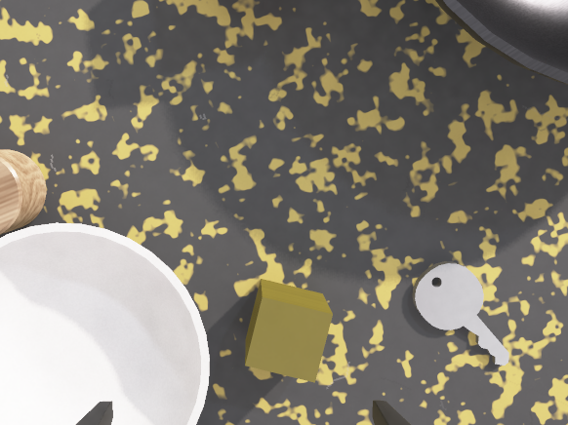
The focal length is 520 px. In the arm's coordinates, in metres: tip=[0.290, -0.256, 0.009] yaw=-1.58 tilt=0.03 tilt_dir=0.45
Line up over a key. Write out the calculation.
Key: pixel (456, 304)
Spot straight below the gripper: (244, 324)
Offset right in the picture ≈ 0.085 m
Offset up in the picture ≈ 0.009 m
Picture right, in the arm's axes = (cos(yaw), sin(yaw)) = (cos(-1.58), sin(-1.58)) = (-0.009, -1.000)
Picture up, in the arm's axes = (-sin(yaw), cos(yaw)) = (1.000, -0.009)
Move = offset right × picture right + offset up × picture up = 0.085 × (-0.009, -1.000) + 0.009 × (1.000, -0.009) = (0.008, -0.085) m
Goal = tip + move = (0.290, -0.256) + (0.008, -0.085) = (0.298, -0.341) m
Distance to move = √(0.008² + (-0.085)²) = 0.085 m
Already lined up (within 0.02 m)? 0.085 ≥ 0.02, so no
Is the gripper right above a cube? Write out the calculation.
Cube: pixel (287, 330)
Spot straight below the gripper: (244, 324)
Offset right in the picture ≈ 0.016 m
Offset up in the picture ≈ 0.006 m
Picture right, in the arm's axes = (cos(yaw), sin(yaw)) = (cos(-1.58), sin(-1.58)) = (-0.009, -1.000)
Picture up, in the arm's axes = (-sin(yaw), cos(yaw)) = (1.000, -0.009)
Move = offset right × picture right + offset up × picture up = 0.016 × (-0.009, -1.000) + 0.006 × (1.000, -0.009) = (0.006, -0.016) m
Goal = tip + move = (0.290, -0.256) + (0.006, -0.016) = (0.296, -0.272) m
Distance to move = √(0.006² + (-0.016)²) = 0.017 m
Lined up (within 0.02 m)? 0.017 < 0.02, so yes
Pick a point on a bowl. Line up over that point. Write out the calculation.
Bowl: pixel (66, 341)
Spot straight below the gripper: (244, 324)
Offset right in the picture ≈ -0.073 m
Offset up in the picture ≈ -0.006 m
Picture right, in the arm's axes = (cos(yaw), sin(yaw)) = (cos(-1.58), sin(-1.58)) = (-0.009, -1.000)
Picture up, in the arm's axes = (-sin(yaw), cos(yaw)) = (1.000, -0.009)
Move = offset right × picture right + offset up × picture up = -0.073 × (-0.009, -1.000) + (-0.006) × (1.000, -0.009) = (-0.005, 0.073) m
Goal = tip + move = (0.290, -0.256) + (-0.005, 0.073) = (0.285, -0.183) m
Distance to move = √((-0.005)² + 0.073²) = 0.073 m
Already lined up (within 0.02 m)? 0.073 ≥ 0.02, so no
